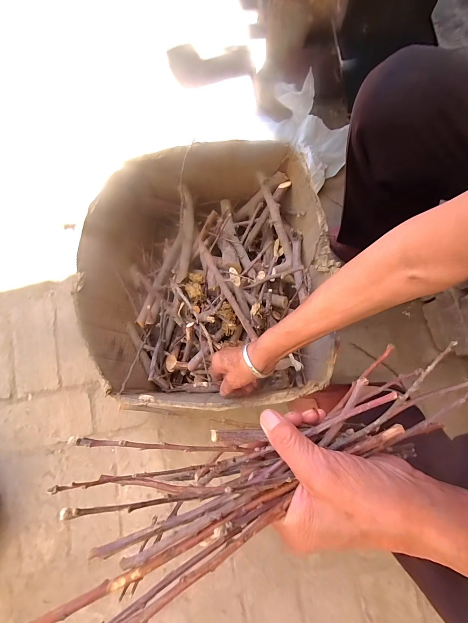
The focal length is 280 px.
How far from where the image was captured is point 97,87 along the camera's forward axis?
133.1 cm

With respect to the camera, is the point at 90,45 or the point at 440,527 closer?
the point at 440,527

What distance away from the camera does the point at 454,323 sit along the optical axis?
0.585 m

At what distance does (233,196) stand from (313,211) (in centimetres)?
21.9

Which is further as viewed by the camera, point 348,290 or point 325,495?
point 348,290

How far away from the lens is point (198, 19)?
111.1 cm

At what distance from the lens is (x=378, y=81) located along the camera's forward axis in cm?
31.0

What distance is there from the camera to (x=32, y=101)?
52.65 inches

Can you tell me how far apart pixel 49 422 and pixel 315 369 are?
0.619m

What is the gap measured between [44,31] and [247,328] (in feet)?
5.127

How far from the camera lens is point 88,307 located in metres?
0.481

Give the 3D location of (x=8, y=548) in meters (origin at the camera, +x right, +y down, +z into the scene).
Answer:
(-0.496, 0.521, 0.609)

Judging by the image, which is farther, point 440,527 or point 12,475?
point 12,475

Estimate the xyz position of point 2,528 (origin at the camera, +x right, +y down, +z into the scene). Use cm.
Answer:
(-50.8, 47.6, 60.8)

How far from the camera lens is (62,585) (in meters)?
0.592

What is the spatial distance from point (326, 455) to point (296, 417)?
0.041 meters

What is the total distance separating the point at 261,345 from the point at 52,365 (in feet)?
1.886

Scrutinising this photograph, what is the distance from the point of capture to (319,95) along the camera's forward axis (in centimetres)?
73.8

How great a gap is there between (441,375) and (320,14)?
2.744 ft

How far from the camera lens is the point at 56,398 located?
66.1 centimetres

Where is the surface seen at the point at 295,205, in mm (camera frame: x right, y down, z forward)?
(123, -212, 554)

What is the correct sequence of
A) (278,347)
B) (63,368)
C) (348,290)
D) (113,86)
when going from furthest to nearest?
(113,86) > (63,368) > (278,347) > (348,290)

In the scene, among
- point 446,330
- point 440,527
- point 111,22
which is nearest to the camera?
point 440,527
